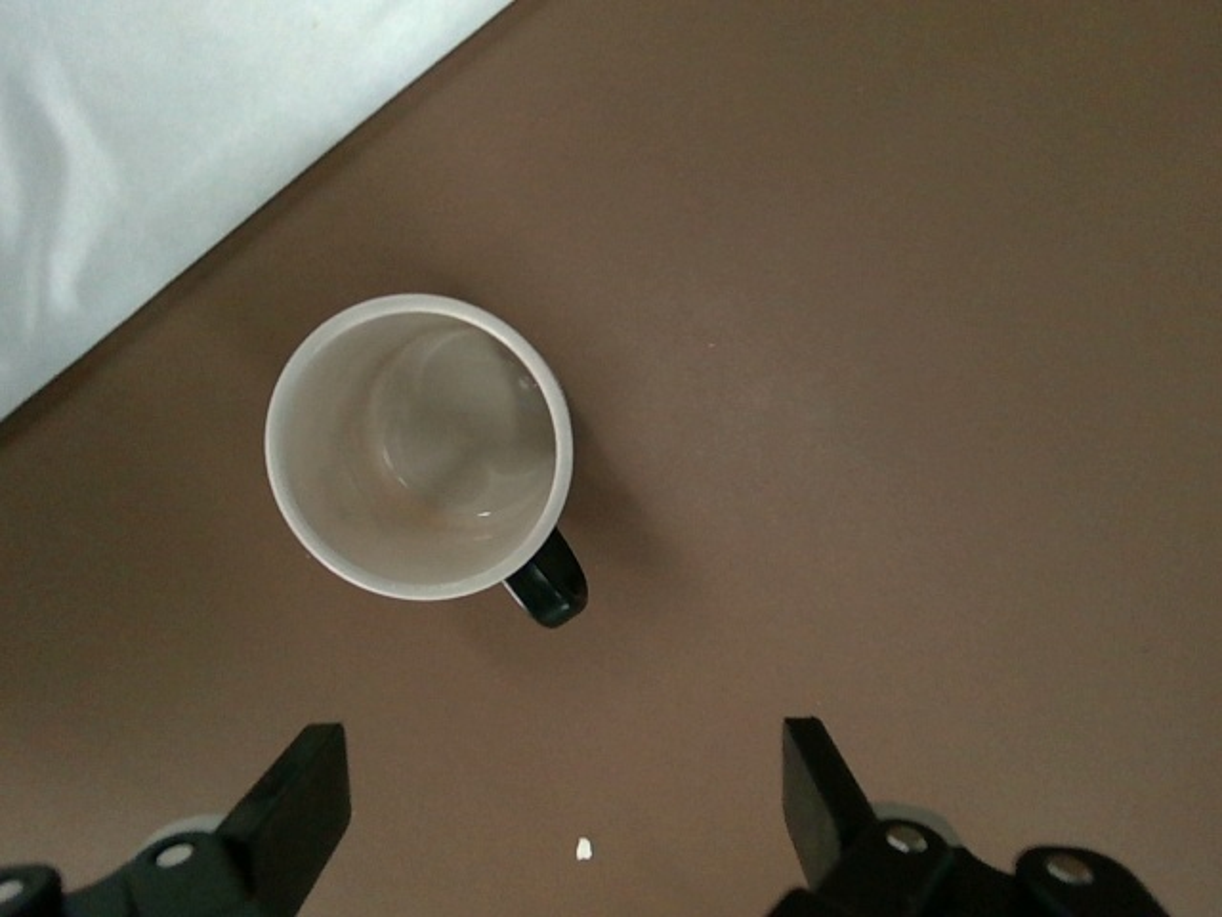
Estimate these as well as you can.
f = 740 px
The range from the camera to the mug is 31.2 centimetres.
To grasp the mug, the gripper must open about 9.8 centimetres.
